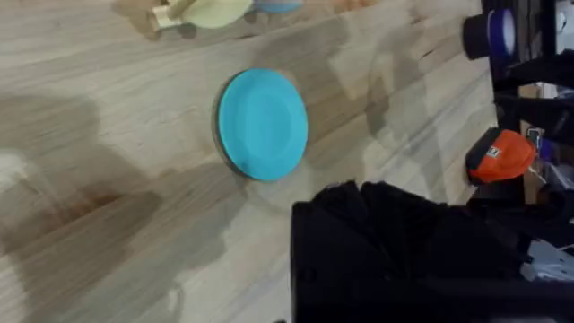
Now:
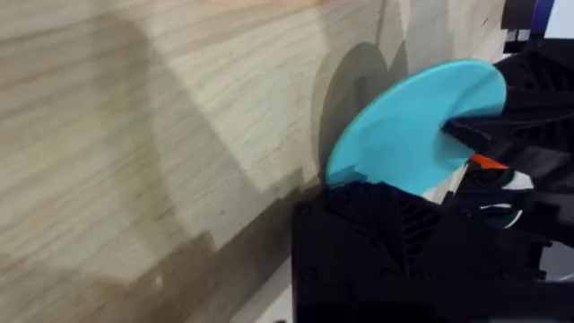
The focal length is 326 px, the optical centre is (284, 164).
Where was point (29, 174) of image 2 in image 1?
[46, 103]
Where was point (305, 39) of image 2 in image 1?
[188, 63]
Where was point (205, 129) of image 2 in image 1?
[125, 100]
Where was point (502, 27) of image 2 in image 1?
[470, 58]
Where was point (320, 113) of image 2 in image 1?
[212, 103]
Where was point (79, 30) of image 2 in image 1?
[65, 58]
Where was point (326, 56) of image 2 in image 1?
[208, 72]
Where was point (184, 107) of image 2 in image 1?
[112, 88]
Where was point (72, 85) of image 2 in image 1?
[62, 76]
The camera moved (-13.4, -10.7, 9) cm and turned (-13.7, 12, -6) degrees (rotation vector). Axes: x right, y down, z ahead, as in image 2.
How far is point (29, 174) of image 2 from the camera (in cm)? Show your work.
In image 1: (46, 103)
Lens distortion: small
Corrected for the turn = (46, 103) rotated by (13.7, -12, 6) degrees = (-99, -46)
Parallax in y = -46 - 174 = -220 px
Pixels from centre = -46 - 164 = -210 px
Depth = (focal length · move down - pixels from centre · move ahead) / parallax = (326 · (-10.7) - (-210) · 9) / (-220) = (-3488.2 - (-1890)) / (-220) = -1598.2 / (-220) = 7.3 cm
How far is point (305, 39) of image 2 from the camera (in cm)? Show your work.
In image 1: (188, 63)
Lens distortion: small
Corrected for the turn = (188, 63) rotated by (13.7, -12, 6) degrees = (108, -63)
Parallax in x = 108 - 305 = -197 px
Pixels from centre = 108 - 284 = -176 px
Depth = (focal length · move right - pixels from centre · move ahead) / parallax = (326 · (-13.4) - (-176) · 9) / (-197) = (-4368.4 - (-1584)) / (-197) = -2784.4 / (-197) = 14.1 cm
